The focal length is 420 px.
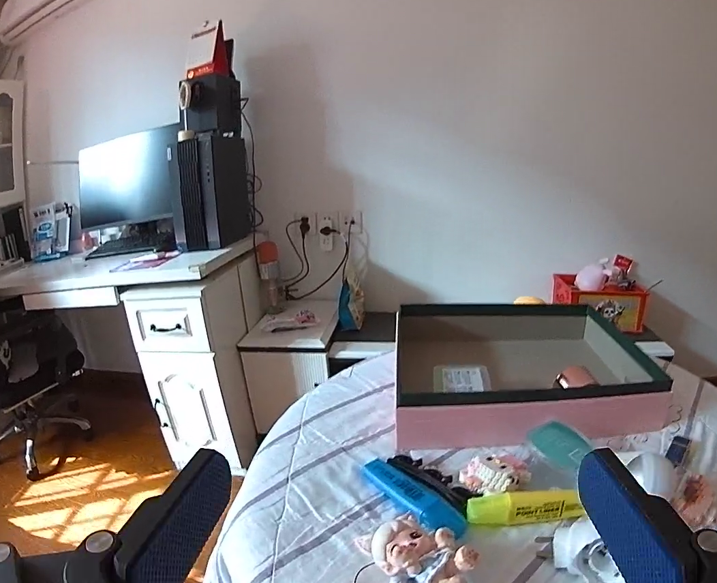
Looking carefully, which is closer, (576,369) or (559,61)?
(576,369)

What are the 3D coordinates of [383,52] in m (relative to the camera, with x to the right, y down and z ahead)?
(0.068, -0.856, 1.328)

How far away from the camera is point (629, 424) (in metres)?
0.325

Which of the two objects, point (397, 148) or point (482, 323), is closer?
point (482, 323)

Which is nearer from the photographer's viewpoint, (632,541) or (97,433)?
(632,541)

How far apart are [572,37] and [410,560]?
1.677 meters

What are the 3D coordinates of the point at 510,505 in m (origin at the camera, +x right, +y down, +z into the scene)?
(0.103, 0.147, 0.248)

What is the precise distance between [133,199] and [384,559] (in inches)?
62.12

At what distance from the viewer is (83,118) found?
1527mm

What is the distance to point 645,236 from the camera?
1354 millimetres

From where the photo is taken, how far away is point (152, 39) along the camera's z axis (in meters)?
1.400

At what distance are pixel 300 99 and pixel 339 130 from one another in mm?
191

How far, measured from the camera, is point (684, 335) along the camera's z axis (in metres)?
1.422

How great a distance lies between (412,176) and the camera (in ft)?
4.709

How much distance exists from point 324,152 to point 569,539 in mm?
1432

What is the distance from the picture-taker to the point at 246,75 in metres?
1.405

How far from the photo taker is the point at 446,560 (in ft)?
0.648

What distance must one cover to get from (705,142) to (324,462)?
6.073 ft

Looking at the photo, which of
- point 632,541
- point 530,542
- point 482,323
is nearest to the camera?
point 632,541

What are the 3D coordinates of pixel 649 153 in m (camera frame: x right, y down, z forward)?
(1.092, -0.567, 1.269)

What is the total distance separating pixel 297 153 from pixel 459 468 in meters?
1.351

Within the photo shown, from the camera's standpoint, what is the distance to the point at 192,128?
1.197m

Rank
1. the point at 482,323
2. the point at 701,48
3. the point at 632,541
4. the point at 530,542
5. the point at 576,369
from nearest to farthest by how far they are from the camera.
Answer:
the point at 632,541, the point at 530,542, the point at 576,369, the point at 482,323, the point at 701,48
